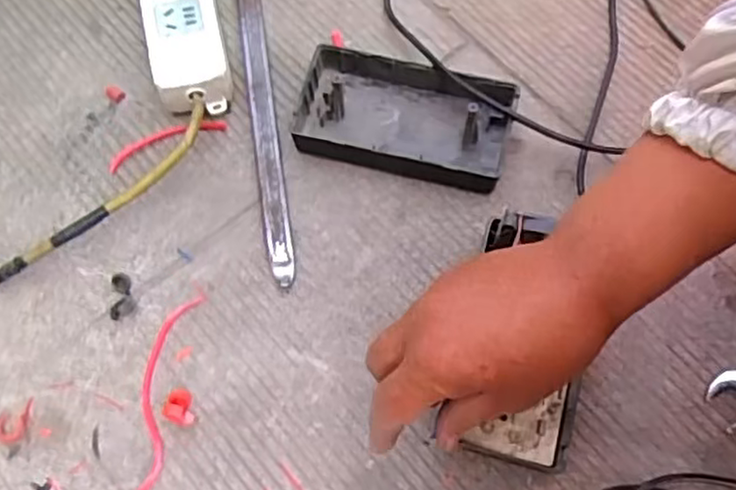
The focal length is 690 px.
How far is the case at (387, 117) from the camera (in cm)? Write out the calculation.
Edge pixels: (298, 96), (507, 144)
True size ~ 15.6 cm
Apparent size = sqrt((507 - 298)**2 + (144 - 96)**2) = 214 px
Depth = focal length * true size / apparent size = 690 * 15.6 / 214 = 50.3 cm
